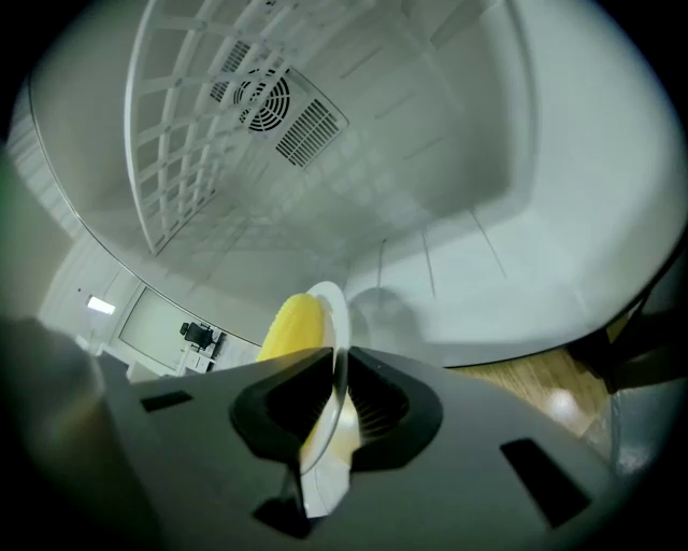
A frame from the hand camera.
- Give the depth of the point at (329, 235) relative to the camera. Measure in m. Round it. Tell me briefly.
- Along the camera's viewing axis, the point at (329, 235) is 0.30 meters out.
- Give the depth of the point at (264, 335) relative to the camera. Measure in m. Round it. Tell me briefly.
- Along the camera's viewing axis, the point at (264, 335) is 0.24 meters out.
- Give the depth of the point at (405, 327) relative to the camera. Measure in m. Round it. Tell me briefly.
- Along the camera's viewing axis, the point at (405, 327) is 0.14 meters out.
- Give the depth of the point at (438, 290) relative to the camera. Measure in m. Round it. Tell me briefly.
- Along the camera's viewing axis, the point at (438, 290) is 0.14 meters out.
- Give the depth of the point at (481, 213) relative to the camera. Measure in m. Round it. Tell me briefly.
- Along the camera's viewing axis, the point at (481, 213) is 0.14 meters out.
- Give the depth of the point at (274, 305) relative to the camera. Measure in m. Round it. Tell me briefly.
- Along the camera's viewing axis, the point at (274, 305) is 0.27 meters out.
